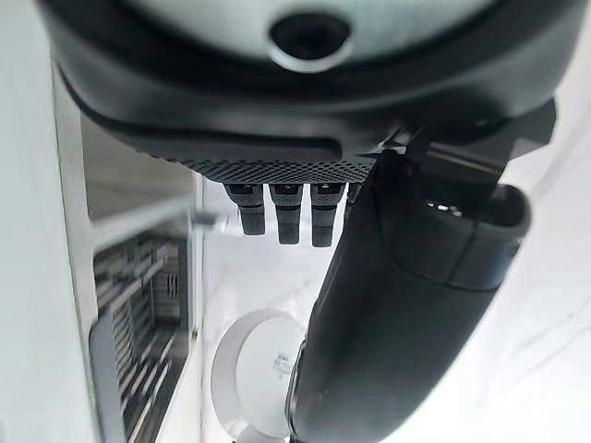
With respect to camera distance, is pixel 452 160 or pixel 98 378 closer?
pixel 452 160

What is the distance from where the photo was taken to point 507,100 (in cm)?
5.1

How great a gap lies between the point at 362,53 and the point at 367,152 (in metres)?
0.022

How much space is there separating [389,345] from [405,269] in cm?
2.0

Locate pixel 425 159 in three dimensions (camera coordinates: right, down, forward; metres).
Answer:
(0.022, -0.014, 0.052)

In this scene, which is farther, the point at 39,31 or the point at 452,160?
the point at 39,31

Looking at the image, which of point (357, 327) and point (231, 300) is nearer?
point (357, 327)

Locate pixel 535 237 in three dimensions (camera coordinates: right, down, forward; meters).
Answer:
(0.541, 0.009, 0.671)

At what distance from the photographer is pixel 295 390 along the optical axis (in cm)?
8.2

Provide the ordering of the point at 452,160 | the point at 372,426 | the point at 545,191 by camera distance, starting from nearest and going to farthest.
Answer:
the point at 452,160
the point at 372,426
the point at 545,191

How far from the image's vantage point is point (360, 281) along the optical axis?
0.200 feet

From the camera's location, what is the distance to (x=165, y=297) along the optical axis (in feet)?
1.678

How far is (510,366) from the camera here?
0.773 m

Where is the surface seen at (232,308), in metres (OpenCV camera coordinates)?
(-0.203, 0.198, 0.737)

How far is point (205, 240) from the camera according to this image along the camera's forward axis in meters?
0.668

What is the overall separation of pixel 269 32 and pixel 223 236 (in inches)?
25.98

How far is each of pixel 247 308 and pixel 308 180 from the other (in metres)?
0.683

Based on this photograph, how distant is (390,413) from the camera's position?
7.3cm

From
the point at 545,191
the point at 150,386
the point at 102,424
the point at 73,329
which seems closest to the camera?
the point at 73,329

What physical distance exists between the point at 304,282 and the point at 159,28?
73.3cm

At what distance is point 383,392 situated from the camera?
7.0 cm

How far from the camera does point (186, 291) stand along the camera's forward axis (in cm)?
52.6

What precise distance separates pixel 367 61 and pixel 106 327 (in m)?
0.240
